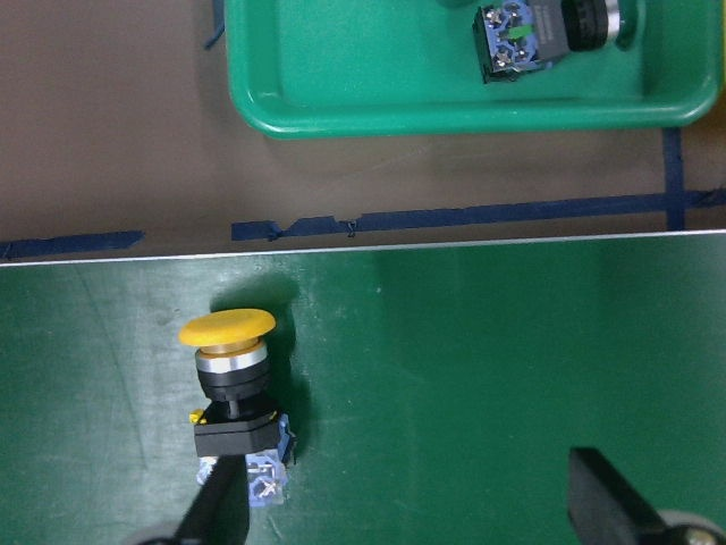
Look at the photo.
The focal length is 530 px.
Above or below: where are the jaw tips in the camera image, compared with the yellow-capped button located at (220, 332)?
below

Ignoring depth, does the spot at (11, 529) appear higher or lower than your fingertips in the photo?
lower

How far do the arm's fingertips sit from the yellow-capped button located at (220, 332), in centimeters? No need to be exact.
9 cm

